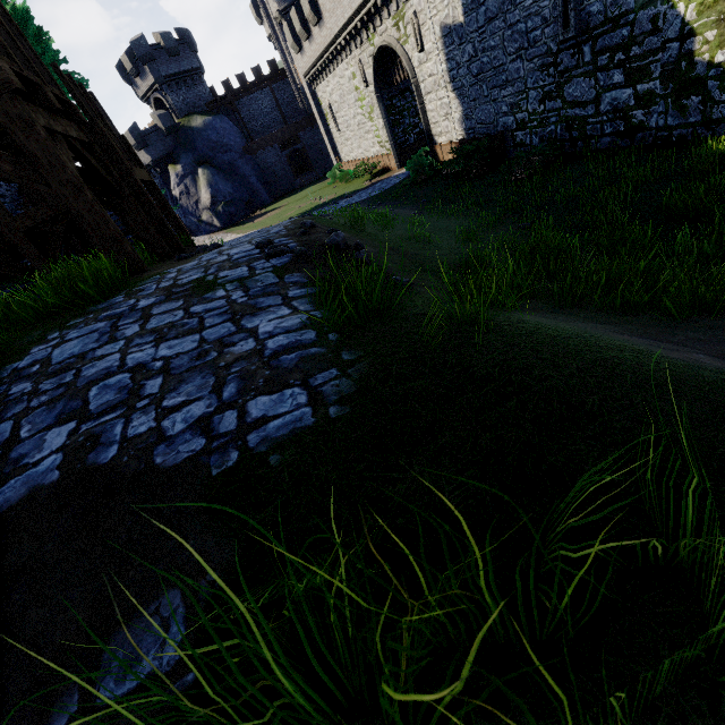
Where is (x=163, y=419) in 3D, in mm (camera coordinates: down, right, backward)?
(341, -1184, -2158)

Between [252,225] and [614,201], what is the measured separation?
94.8 ft

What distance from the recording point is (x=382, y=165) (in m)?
27.6

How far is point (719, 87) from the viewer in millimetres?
8992

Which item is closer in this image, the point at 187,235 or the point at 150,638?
the point at 150,638

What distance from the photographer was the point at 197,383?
2385 millimetres

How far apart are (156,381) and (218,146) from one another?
44478 mm

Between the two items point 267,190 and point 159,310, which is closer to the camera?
point 159,310

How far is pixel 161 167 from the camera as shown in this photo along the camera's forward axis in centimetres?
3962

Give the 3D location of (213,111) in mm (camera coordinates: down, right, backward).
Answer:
(-28380, -16848, -41000)

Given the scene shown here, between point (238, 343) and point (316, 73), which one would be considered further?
point (316, 73)

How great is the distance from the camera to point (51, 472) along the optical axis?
6.78 feet

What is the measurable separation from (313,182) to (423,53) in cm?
2351

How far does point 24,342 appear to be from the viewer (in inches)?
148

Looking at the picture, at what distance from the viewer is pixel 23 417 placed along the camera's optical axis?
259 cm

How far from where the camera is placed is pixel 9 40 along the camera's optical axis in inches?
231

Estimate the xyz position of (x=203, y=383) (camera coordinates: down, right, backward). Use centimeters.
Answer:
(14, -104, -237)

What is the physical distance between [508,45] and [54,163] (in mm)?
15640

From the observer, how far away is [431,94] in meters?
18.7

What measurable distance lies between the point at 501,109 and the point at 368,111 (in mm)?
13474

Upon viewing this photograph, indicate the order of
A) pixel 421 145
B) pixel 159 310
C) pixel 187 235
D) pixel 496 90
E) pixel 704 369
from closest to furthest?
1. pixel 704 369
2. pixel 159 310
3. pixel 187 235
4. pixel 496 90
5. pixel 421 145

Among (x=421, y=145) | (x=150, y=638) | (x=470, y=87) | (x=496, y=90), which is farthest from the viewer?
(x=421, y=145)

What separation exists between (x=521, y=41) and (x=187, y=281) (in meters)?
15.6
